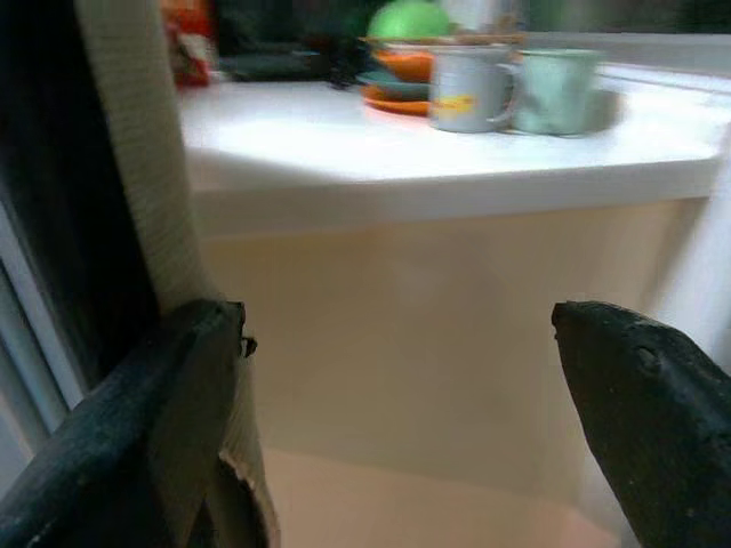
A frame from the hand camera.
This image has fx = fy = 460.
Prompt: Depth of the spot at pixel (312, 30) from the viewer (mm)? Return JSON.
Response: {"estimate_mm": 899}

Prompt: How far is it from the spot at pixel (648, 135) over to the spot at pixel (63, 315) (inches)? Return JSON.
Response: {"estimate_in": 18.5}

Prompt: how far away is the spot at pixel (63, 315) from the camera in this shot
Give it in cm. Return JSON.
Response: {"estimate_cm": 8.0}

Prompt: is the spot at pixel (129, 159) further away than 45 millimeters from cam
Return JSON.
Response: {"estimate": true}

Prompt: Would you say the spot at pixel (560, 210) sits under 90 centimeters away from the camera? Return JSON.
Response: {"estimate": true}

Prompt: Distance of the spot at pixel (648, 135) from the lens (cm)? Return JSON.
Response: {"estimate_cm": 41.6}

